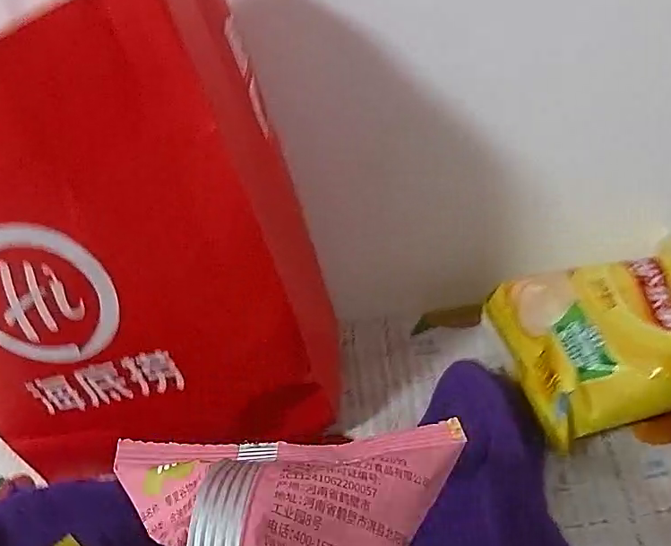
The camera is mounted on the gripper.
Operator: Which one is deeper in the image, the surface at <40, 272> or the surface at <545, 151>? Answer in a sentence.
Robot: Ranking the surface at <545, 151> and the surface at <40, 272> by depth, the farther comes out as the surface at <545, 151>.
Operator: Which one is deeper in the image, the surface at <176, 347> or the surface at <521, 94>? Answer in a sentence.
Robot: Ranking the surface at <521, 94> and the surface at <176, 347> by depth, the farther comes out as the surface at <521, 94>.
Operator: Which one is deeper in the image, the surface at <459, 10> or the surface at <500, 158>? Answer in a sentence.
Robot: Ranking the surface at <500, 158> and the surface at <459, 10> by depth, the farther comes out as the surface at <500, 158>.
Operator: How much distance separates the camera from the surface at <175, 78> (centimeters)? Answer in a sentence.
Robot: From the lens, the surface at <175, 78> is about 18.3 cm away.
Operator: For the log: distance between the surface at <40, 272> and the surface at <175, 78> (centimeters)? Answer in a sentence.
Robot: The real-world distance between the surface at <40, 272> and the surface at <175, 78> is approximately 10.8 cm.
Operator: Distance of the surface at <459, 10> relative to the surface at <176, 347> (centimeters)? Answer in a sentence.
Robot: A straight line from the surface at <176, 347> to the surface at <459, 10> would be 24.2 cm long.
